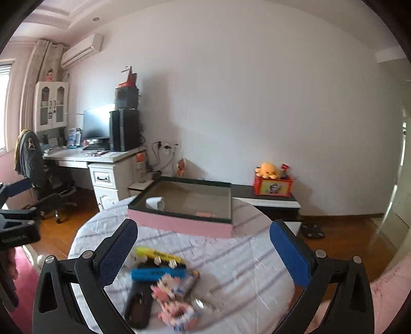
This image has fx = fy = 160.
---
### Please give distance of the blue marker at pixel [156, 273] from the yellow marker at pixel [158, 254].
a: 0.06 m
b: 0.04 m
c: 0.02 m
a

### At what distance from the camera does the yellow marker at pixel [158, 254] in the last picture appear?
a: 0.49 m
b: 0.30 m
b

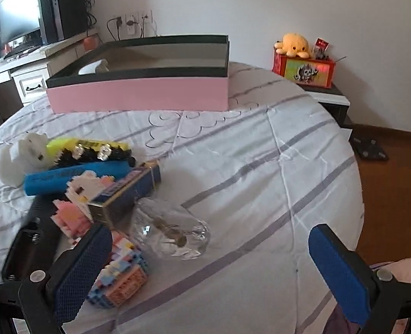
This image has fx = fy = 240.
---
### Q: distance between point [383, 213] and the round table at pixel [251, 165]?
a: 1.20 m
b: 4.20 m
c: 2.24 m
a

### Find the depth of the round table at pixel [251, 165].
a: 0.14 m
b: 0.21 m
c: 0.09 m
b

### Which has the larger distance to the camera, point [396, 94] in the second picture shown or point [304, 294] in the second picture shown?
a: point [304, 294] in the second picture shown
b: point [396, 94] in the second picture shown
b

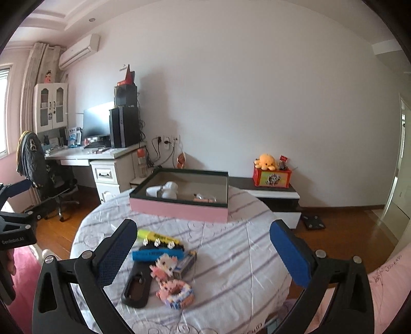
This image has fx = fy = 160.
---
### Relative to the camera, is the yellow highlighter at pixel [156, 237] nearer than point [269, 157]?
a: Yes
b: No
a

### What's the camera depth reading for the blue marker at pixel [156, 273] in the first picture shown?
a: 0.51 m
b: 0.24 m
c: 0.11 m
b

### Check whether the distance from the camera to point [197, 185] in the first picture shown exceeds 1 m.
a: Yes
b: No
b

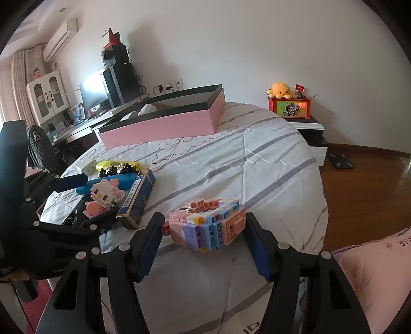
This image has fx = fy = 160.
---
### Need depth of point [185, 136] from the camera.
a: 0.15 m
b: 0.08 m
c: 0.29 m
c

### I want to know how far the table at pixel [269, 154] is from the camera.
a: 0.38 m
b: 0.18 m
b

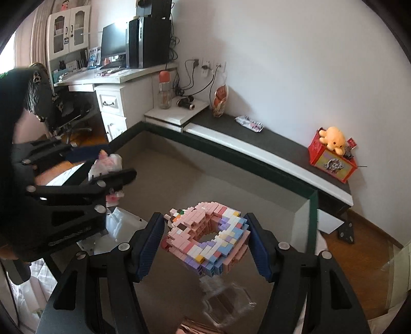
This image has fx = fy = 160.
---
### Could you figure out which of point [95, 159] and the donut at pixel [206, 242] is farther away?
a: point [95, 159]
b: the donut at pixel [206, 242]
a

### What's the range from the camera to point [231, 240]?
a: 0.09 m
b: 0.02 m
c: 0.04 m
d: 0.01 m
a

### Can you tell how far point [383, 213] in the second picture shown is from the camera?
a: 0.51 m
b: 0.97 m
b

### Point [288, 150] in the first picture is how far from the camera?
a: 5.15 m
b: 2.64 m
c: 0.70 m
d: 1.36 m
d

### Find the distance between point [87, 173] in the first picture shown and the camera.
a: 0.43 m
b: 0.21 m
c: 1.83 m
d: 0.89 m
c

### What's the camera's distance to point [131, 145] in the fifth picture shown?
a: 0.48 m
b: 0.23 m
b

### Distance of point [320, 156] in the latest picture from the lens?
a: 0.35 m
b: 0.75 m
b

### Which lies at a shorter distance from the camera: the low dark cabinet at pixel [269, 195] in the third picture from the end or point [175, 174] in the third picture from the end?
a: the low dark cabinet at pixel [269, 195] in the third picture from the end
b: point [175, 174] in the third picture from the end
b

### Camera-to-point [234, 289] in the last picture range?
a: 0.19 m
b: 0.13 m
b

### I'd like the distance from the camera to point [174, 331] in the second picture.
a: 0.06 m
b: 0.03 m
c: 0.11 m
c

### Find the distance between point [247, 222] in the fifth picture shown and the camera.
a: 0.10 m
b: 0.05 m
a

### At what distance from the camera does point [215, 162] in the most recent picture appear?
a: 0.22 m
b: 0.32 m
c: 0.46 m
a

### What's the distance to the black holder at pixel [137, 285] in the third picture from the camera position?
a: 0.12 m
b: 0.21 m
b

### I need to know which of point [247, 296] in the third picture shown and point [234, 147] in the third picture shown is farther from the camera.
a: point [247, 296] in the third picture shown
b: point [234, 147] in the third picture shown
b

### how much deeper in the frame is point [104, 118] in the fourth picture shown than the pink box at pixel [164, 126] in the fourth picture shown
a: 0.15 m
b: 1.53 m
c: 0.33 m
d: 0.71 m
d

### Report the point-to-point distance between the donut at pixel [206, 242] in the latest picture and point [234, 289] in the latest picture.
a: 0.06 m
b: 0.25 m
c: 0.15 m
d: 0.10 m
d

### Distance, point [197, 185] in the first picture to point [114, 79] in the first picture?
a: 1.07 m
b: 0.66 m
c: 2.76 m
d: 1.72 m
d

